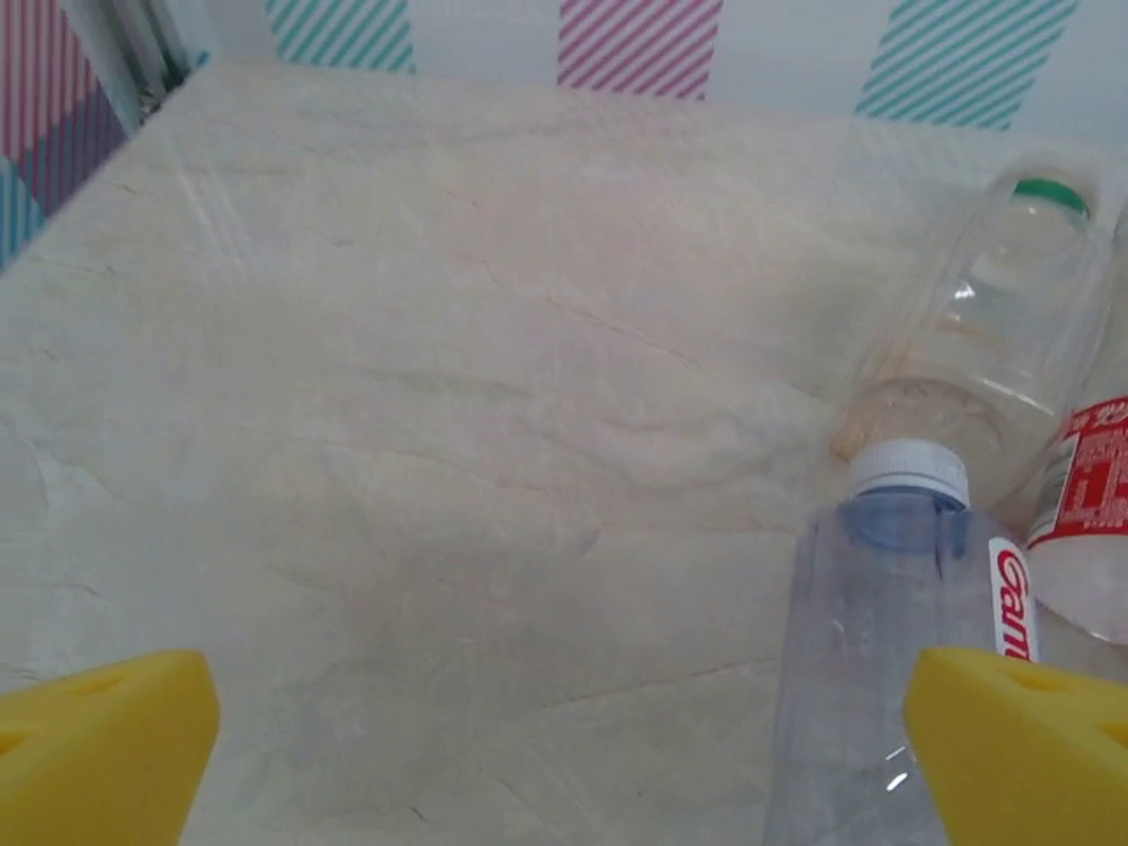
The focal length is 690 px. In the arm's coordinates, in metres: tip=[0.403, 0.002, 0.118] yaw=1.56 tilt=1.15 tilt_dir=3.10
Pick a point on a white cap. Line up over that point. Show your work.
White cap: pixel (906, 462)
Spot straight below the gripper: (539, 827)
Offset right in the image ≈ 0.099 m
Offset up in the image ≈ 0.080 m
Image right, in the arm's axes = (cos(yaw), sin(yaw)) = (cos(1.56), sin(1.56)) = (0.011, 1.000)
Image up, in the arm's axes = (-sin(yaw), cos(yaw)) = (-1.000, 0.011)
Move = offset right × image right + offset up × image up = 0.099 × (0.011, 1.000) + 0.080 × (-1.000, 0.011) = (-0.079, 0.100) m
Target = tip + move = (0.403, 0.002) + (-0.079, 0.100) = (0.324, 0.102) m
Distance to move = √((-0.079)² + 0.100²) = 0.127 m
Lined up before moving (within 0.02 m)? 0.127 ≥ 0.02, so no
